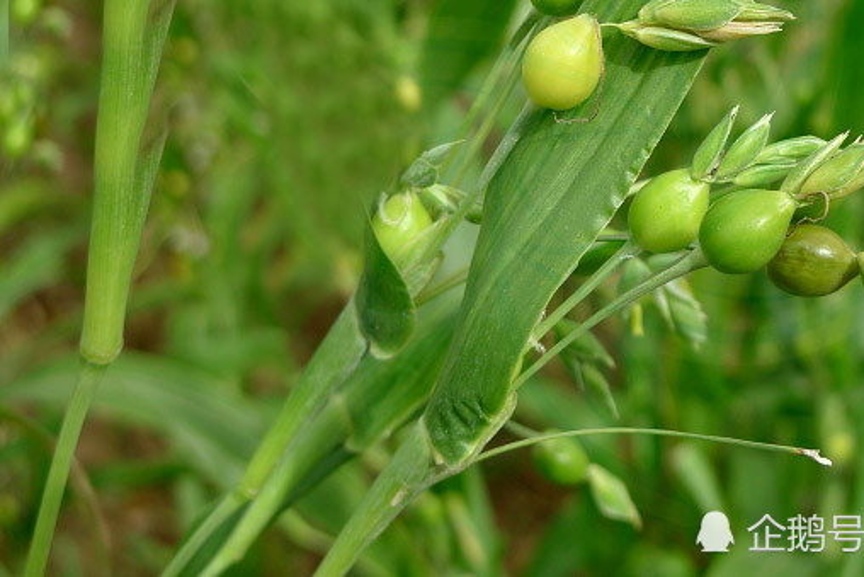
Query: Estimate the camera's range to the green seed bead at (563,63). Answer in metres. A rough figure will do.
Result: 0.16 metres
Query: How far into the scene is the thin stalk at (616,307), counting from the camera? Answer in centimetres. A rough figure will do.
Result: 17 centimetres
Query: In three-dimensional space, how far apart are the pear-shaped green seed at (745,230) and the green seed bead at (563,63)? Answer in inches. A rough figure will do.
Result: 1 inch
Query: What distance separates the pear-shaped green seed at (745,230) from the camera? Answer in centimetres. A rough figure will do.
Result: 16 centimetres
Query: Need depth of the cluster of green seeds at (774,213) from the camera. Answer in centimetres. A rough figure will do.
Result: 16 centimetres
